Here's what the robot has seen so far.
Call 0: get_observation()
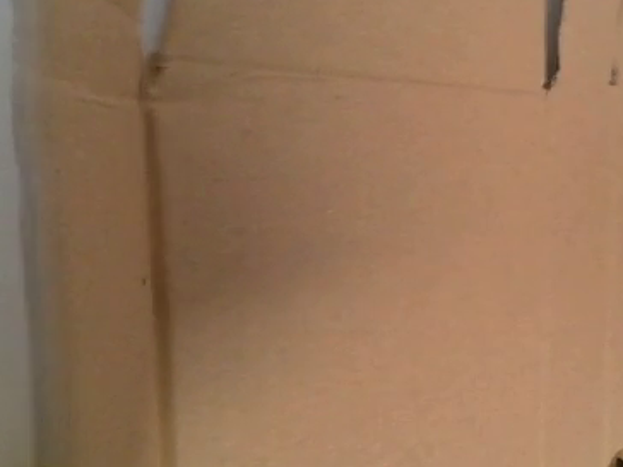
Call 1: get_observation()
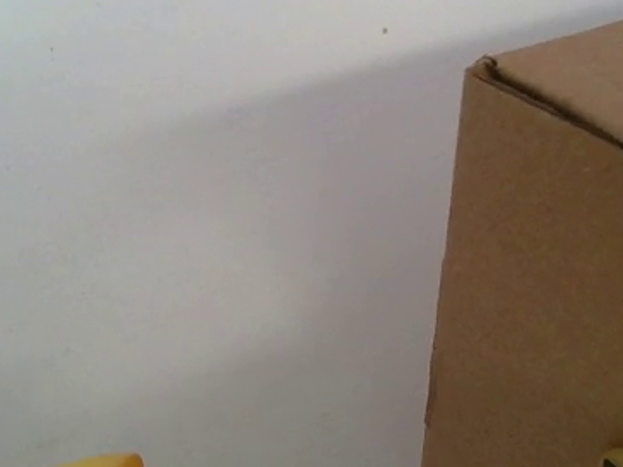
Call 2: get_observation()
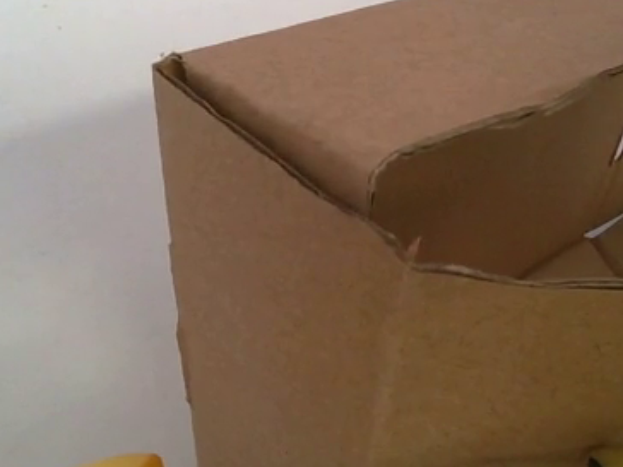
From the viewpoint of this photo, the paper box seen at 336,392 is 0.080 meters away.
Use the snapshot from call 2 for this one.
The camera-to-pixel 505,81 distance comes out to 0.078 meters.
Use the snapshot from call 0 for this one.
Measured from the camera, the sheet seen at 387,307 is 0.134 meters away.
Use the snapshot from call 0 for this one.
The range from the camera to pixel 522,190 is 0.159 meters.
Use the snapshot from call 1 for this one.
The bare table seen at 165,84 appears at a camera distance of 0.186 meters.
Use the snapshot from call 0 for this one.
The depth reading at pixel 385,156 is 0.130 meters.
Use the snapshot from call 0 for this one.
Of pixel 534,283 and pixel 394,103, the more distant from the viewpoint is pixel 534,283.
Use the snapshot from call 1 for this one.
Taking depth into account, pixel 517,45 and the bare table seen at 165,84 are 0.112 meters apart.
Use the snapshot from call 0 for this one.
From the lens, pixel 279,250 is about 0.117 meters away.
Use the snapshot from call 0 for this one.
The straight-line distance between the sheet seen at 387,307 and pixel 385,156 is 0.030 meters.
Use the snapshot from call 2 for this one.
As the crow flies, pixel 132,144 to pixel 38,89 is 0.034 meters.
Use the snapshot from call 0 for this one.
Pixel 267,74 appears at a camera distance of 0.113 meters.
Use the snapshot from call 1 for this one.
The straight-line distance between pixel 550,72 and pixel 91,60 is 0.143 meters.
